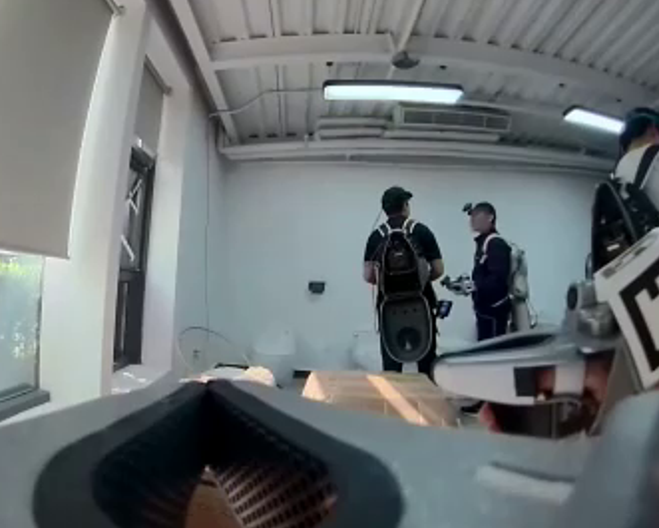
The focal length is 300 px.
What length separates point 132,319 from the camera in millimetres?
1742

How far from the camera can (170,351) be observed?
178.7 cm

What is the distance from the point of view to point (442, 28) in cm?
201.7

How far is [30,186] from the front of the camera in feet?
2.234

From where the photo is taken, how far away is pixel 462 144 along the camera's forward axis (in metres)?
3.362

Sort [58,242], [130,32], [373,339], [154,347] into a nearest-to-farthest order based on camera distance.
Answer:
[58,242]
[130,32]
[154,347]
[373,339]

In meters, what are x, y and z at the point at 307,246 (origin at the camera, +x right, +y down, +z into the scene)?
(-0.243, -0.204, 3.507)

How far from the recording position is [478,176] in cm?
389.1

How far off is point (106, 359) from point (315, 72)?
2.693 m

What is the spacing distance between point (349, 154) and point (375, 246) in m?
1.496

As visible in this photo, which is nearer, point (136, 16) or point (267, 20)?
point (136, 16)

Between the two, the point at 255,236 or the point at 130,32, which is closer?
the point at 130,32

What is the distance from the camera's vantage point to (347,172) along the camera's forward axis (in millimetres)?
3656

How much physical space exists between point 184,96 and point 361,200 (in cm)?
232.5

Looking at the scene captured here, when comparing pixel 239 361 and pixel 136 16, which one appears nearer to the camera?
pixel 136 16

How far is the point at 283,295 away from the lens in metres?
3.412

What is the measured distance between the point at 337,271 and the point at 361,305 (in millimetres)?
462

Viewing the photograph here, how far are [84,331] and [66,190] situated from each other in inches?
24.69

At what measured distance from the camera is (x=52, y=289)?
926mm

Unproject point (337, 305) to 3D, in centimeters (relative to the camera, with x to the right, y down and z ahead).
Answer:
(9.6, 46.6, 350.0)

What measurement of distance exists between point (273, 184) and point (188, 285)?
1.851m

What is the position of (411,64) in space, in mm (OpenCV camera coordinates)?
(643, -1309, 1907)

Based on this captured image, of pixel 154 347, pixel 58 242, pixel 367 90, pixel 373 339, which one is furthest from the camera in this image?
pixel 373 339
